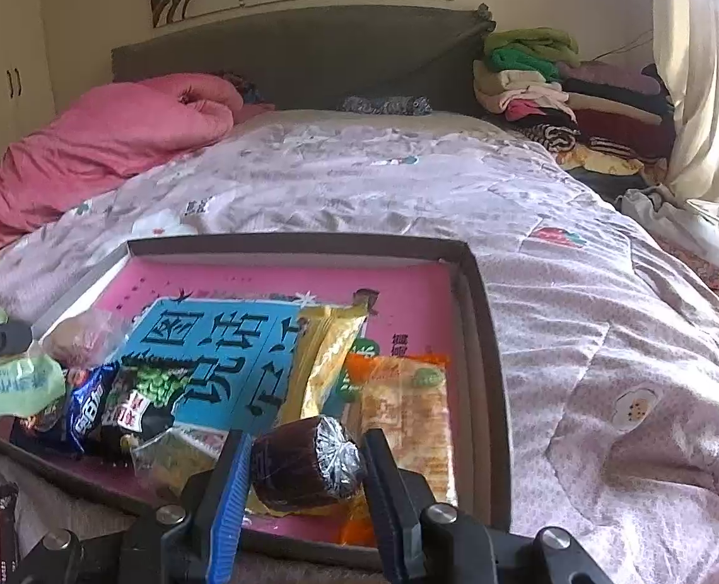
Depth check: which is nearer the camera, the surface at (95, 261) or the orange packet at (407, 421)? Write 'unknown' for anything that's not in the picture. the orange packet at (407, 421)
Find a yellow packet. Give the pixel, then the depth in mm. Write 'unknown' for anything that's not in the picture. (327, 352), 179 mm
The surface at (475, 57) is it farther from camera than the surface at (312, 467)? yes
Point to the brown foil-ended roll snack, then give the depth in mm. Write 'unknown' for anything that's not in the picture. (306, 463), 98 mm
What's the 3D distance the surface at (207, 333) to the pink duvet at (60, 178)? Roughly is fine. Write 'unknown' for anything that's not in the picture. roughly 628 mm
